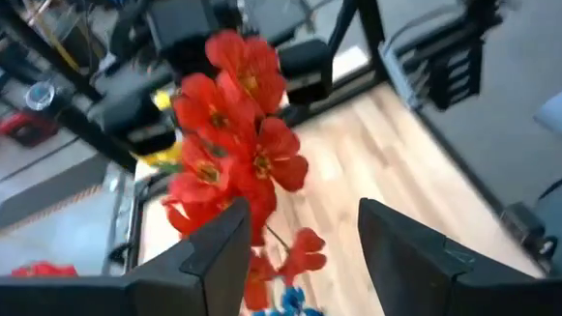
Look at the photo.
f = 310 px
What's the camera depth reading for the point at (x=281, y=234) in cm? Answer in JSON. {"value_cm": 63.6}
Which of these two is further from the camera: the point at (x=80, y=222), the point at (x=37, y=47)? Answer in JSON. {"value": "point at (x=80, y=222)"}
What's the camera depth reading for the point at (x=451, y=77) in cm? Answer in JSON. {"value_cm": 77.5}
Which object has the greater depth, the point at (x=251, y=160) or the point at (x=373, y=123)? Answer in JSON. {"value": "point at (x=373, y=123)"}
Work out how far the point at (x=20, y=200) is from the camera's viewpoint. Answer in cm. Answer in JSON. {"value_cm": 295.2}
